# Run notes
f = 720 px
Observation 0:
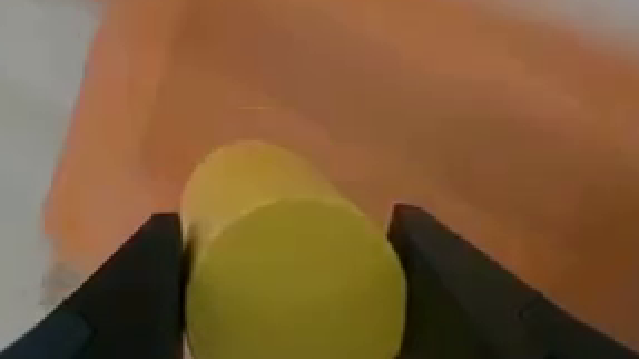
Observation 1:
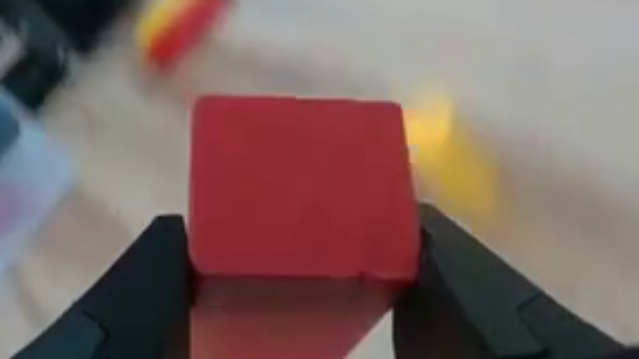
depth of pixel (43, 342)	6.5 cm
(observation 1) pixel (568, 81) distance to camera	39.4 cm
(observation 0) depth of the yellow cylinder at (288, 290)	9.3 cm
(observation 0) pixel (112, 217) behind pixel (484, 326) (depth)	21.9 cm
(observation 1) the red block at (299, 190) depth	9.4 cm
